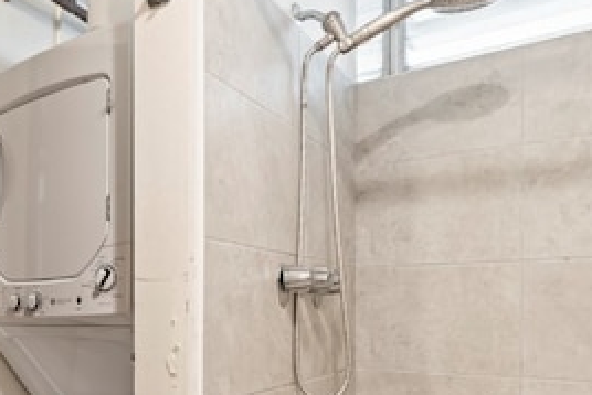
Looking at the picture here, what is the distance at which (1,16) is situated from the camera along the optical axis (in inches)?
70.4

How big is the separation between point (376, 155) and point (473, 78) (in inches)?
13.2

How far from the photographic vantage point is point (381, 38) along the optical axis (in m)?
2.15

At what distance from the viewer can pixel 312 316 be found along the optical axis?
154 centimetres

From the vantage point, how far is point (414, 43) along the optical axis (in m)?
2.14

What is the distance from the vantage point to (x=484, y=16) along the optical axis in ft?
6.75

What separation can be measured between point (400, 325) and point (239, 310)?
78 centimetres

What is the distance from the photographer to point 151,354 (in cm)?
108

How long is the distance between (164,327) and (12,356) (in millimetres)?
787

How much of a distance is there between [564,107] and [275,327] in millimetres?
1016

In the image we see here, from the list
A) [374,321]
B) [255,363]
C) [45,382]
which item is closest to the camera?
[255,363]

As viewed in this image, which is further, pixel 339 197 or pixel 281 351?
pixel 339 197

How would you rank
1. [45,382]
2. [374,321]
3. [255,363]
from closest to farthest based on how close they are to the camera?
[255,363]
[45,382]
[374,321]

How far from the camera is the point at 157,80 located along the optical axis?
45.8 inches

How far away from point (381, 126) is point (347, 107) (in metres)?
0.12

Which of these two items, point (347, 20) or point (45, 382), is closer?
point (45, 382)

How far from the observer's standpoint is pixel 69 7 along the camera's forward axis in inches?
72.4

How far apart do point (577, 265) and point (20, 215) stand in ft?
4.92

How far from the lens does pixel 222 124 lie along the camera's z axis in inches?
47.4

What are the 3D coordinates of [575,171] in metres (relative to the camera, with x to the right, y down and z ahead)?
(0.71, -0.05, 1.73)

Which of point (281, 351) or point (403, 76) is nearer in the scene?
point (281, 351)

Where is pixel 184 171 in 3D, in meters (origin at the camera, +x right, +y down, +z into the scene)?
(-0.22, -0.05, 1.10)

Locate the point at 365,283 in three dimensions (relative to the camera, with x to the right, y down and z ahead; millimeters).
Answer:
(206, 290, 1889)
